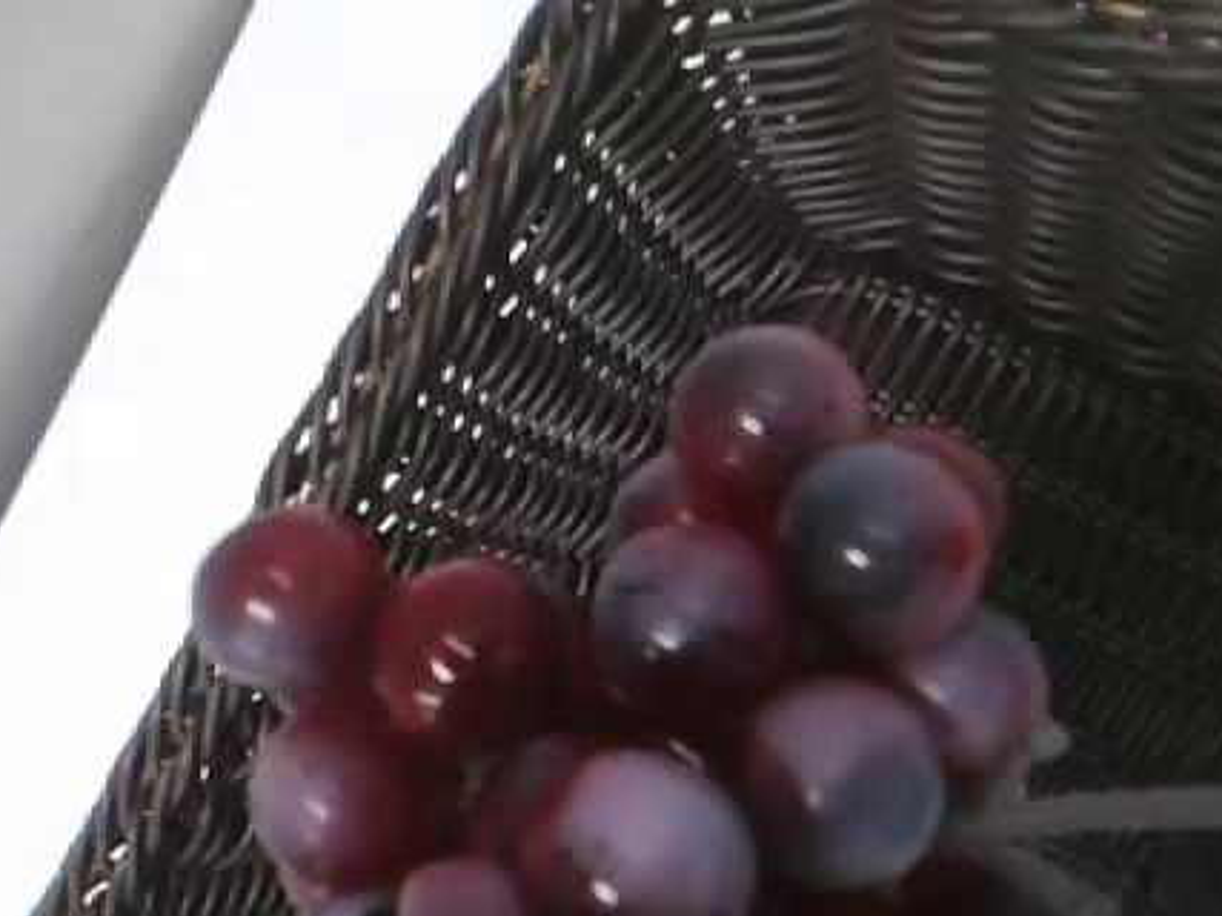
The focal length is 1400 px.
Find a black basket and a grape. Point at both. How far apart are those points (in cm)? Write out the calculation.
Black basket: pixel (1128, 241), depth ≈ 25.8 cm
Grape: pixel (287, 593), depth ≈ 13.2 cm
Offset across the image ≈ 14.8 cm
Depth offset = 25.8 − 13.2 = 12.6 cm
Straight-line distance = √(offset across the image² + depth offset²) = √(14.8² + 12.6²) = 19.4 cm
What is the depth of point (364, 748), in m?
0.127
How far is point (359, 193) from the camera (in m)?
0.361
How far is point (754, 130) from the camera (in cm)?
28.3
